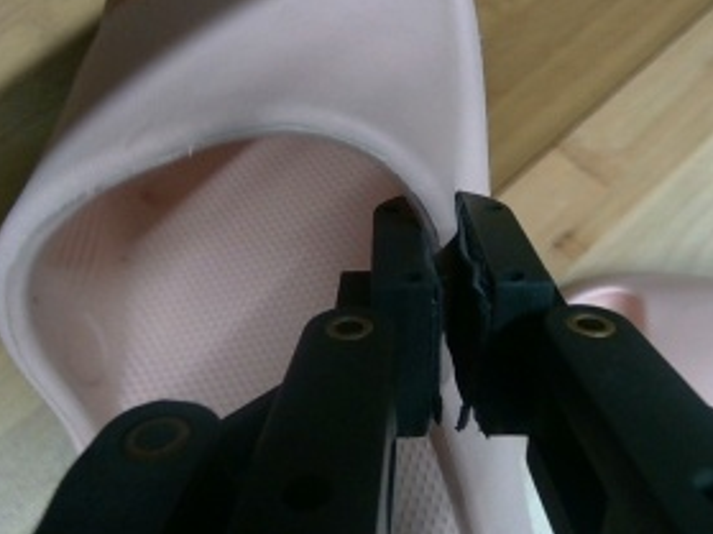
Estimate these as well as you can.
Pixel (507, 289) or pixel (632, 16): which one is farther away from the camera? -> Pixel (632, 16).
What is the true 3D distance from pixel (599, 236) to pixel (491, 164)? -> Around 82 mm.
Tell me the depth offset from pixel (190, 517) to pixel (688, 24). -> Around 306 mm.
